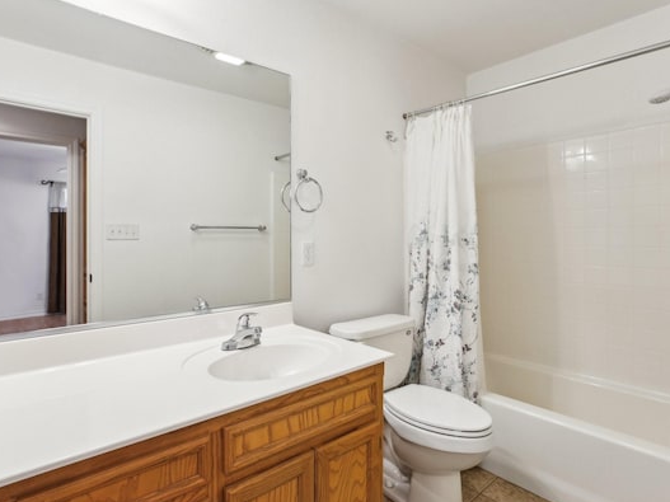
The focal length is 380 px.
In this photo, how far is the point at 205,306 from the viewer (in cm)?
145

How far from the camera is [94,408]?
82 cm

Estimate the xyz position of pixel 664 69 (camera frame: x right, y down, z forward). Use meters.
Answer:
(1.71, -0.95, 2.11)

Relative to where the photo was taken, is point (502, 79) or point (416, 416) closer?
point (416, 416)

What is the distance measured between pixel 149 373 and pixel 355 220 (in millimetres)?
1240

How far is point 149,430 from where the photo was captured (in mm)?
743

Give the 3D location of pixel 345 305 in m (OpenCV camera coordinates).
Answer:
(0.05, 0.28, 1.94)

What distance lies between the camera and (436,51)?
2439 mm

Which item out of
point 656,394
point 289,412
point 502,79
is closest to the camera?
point 289,412

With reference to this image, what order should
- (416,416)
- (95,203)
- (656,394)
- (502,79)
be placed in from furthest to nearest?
(502,79), (656,394), (416,416), (95,203)

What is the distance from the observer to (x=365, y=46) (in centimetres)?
203

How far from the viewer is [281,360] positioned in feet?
4.63

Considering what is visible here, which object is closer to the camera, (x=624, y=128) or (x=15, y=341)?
(x=15, y=341)

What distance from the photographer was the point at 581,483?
1692mm

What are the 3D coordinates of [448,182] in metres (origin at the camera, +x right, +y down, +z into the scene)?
(0.57, -0.35, 1.99)

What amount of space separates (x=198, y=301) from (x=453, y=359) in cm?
126

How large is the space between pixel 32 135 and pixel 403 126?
5.87 ft

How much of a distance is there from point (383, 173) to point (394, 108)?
1.29 ft

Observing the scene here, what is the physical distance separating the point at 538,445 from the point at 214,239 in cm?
172

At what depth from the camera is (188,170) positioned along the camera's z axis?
1425 millimetres

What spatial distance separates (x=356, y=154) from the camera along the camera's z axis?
1992mm

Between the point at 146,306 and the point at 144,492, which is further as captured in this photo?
the point at 146,306

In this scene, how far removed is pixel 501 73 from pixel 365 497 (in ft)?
8.72
